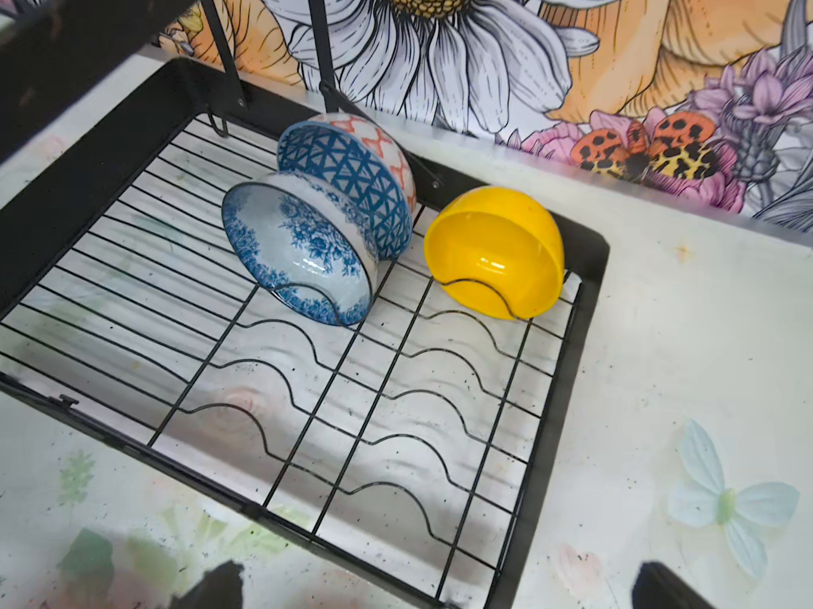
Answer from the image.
Input: For a two-finger grasp, how wide is the yellow bowl at pixel (492, 241)? Use centimeters. A rough figure will do.
Output: 11 cm
Input: What is the depth value of the floral bowl at pixel (297, 231)? Use centimeters. A rough figure will do.
Output: 32 cm
